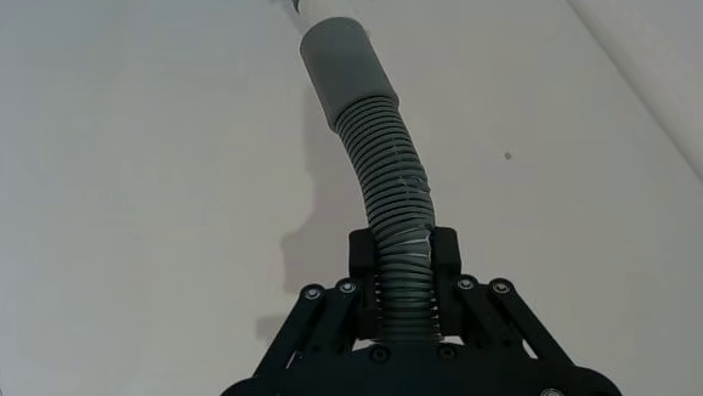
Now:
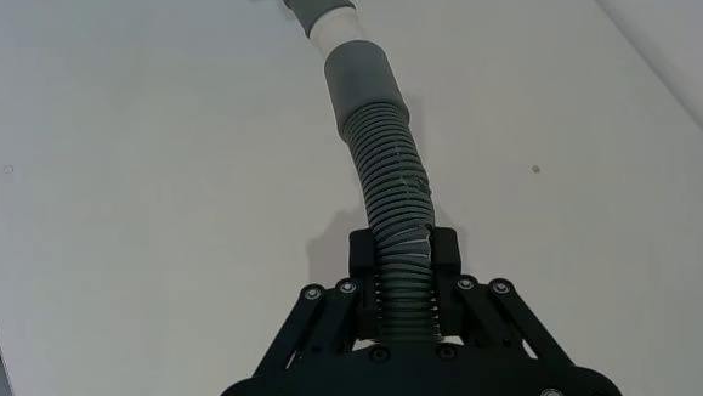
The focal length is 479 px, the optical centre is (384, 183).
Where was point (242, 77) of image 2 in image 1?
[222, 64]
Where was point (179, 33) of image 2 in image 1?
[157, 14]
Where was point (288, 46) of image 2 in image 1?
[271, 36]
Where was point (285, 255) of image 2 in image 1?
[262, 247]
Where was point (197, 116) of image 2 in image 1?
[174, 101]
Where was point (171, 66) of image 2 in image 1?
[149, 48]
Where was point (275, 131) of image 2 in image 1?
[255, 122]
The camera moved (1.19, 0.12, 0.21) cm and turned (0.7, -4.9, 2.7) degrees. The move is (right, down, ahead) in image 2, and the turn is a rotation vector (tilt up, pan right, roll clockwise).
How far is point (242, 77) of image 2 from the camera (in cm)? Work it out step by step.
In image 1: (222, 64)
Lens distortion: small
With the camera's turn undone = (222, 64) rotated by (-0.7, 4.9, -2.7) degrees = (262, 80)
Shift in x = 262 - 242 = 20 px
Pixels from centre = 262 - 384 = -122 px
Depth = (focal length * move right - pixels from centre * move ahead) / shift = (479 * 1.19 - (-122) * 0.21) / 20 = (570.01 - (-25.62)) / 20 = 595.63 / 20 = 29.8 cm
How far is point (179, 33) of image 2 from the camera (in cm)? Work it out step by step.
In image 1: (157, 14)
Lens distortion: small
With the camera's turn undone = (157, 14) rotated by (-0.7, 4.9, -2.7) degrees = (199, 36)
Shift in x = 199 - 179 = 20 px
Pixels from centre = 199 - 384 = -185 px
Depth = (focal length * move right - pixels from centre * move ahead) / shift = (479 * 1.19 - (-185) * 0.21) / 20 = (570.01 - (-38.85)) / 20 = 608.86 / 20 = 30.4 cm
